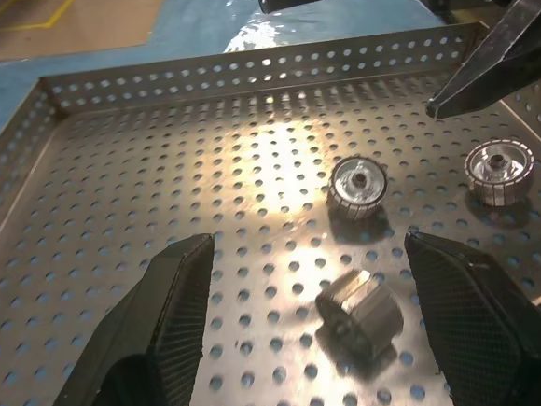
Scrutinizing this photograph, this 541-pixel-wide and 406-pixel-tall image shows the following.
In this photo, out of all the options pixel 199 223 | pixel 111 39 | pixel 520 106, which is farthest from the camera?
pixel 111 39

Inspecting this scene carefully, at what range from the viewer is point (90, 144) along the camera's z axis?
31.8cm

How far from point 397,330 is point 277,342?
57 millimetres

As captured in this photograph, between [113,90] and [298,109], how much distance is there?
176 mm

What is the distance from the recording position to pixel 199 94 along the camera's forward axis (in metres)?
0.354

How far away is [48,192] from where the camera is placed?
277mm

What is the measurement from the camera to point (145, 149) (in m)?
0.307

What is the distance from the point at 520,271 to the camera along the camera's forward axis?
7.50 inches

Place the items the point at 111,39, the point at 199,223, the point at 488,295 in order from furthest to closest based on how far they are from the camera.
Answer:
the point at 111,39, the point at 199,223, the point at 488,295

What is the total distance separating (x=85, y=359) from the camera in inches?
2.37

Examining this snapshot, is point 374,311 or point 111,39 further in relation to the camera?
point 111,39

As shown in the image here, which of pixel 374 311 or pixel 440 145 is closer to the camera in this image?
pixel 374 311

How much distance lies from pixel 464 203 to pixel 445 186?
1.7 centimetres

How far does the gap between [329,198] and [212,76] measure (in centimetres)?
18.4

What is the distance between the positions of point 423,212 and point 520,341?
174 millimetres

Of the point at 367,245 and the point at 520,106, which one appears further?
the point at 520,106

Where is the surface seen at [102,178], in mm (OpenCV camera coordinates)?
(-130, -19, 284)

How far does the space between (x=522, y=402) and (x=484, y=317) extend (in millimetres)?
15

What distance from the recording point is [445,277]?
8.5 centimetres

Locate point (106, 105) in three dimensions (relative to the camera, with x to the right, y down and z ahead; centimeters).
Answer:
(-15.7, -9.4, 35.4)

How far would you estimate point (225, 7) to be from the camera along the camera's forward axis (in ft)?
1.744

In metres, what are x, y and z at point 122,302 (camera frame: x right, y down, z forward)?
(-0.029, 0.019, 0.070)

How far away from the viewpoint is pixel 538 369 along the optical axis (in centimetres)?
5.8
